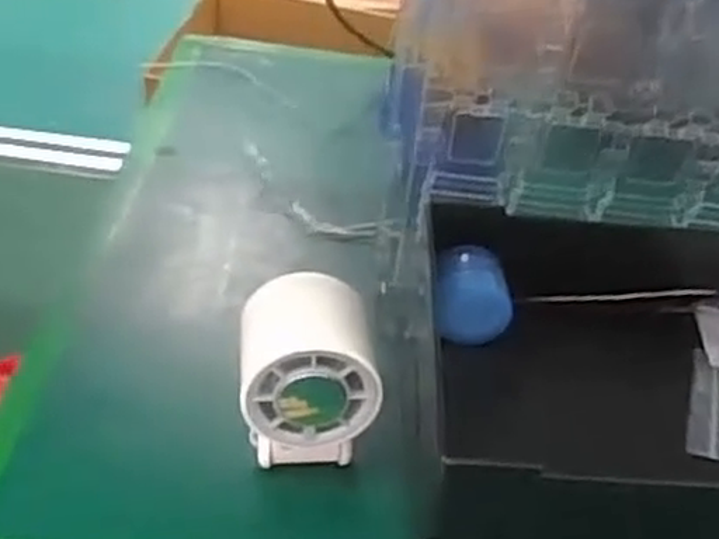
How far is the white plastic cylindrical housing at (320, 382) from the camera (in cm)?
47.1
